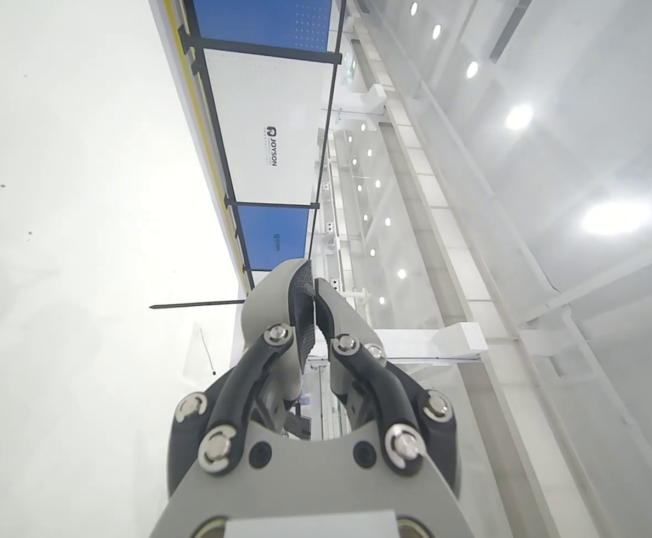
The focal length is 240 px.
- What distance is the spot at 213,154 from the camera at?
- Approximately 6.0 feet
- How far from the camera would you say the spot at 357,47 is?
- Approximately 18.5 feet
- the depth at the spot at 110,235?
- Approximately 0.7 feet
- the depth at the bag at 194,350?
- Approximately 1.5 feet
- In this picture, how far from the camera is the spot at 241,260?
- Approximately 9.6 feet
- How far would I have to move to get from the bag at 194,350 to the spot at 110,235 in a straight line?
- Approximately 1.0 feet
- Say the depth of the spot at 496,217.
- Approximately 11.3 feet
